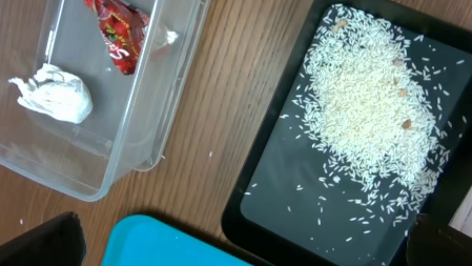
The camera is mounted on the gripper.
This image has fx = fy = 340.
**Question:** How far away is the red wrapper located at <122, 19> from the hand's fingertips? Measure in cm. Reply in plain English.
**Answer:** Straight-line range from the fingertips to the red wrapper located at <122, 19>: 30 centimetres.

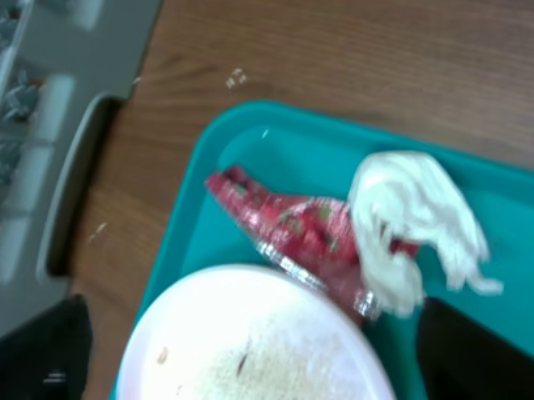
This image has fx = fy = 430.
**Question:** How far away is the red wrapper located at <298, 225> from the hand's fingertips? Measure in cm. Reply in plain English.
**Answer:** Straight-line range from the fingertips to the red wrapper located at <298, 225>: 16 centimetres.

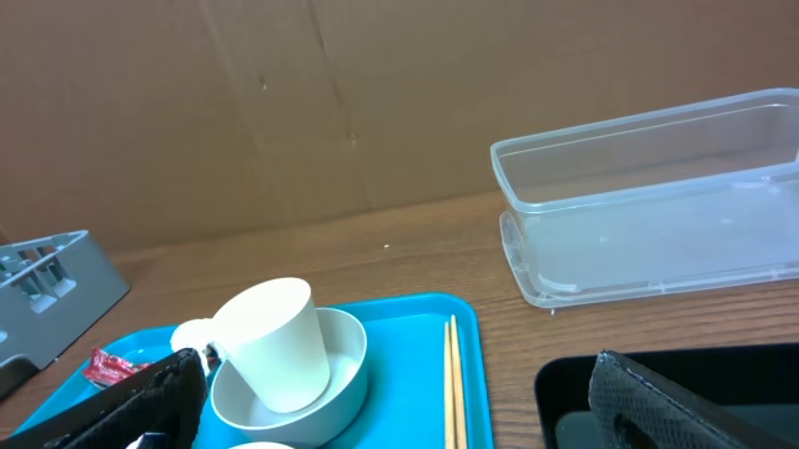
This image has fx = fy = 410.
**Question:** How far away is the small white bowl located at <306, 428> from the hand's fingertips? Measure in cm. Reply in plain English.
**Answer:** Straight-line range from the fingertips to the small white bowl located at <306, 428>: 21 centimetres.

